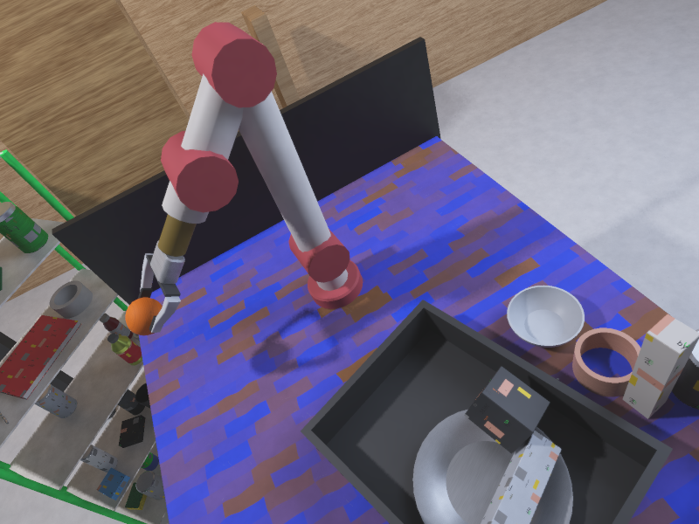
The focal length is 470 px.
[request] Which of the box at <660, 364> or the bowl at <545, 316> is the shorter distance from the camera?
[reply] I'd say the box.
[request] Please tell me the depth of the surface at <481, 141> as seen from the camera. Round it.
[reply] Close to 254 cm.
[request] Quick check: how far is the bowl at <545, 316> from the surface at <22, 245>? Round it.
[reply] ~126 cm
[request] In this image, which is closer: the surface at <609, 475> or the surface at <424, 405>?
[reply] The surface at <609, 475> is in front.
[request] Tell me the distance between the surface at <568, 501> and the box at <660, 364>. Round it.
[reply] ~22 cm
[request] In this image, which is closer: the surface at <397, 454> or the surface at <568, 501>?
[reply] Pretty sure it's the surface at <568, 501>.
